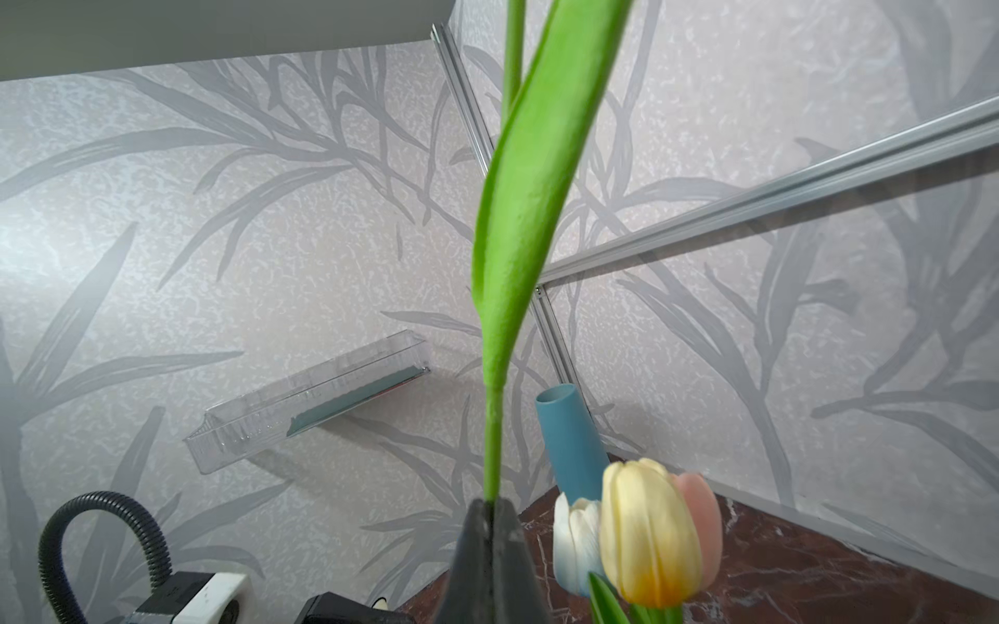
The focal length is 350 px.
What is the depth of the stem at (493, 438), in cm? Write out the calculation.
True span: about 2.9 cm
Opposite edges: (491, 502), (495, 387)
Span in the image = sqrt((495 - 491)^2 + (502 - 387)^2) = 115 px
Depth = focal length * true span / span in the image = 350 * 2.9 / 115 = 8.8 cm
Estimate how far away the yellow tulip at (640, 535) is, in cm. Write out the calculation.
True span: about 3.2 cm
Opposite edges: (600, 542), (694, 526)
Span in the image = sqrt((694 - 600)^2 + (542 - 526)^2) = 95 px
Depth = focal length * true span / span in the image = 350 * 3.2 / 95 = 11.8 cm
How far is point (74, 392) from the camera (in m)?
0.516
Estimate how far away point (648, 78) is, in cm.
45.4
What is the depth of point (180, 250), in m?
0.574
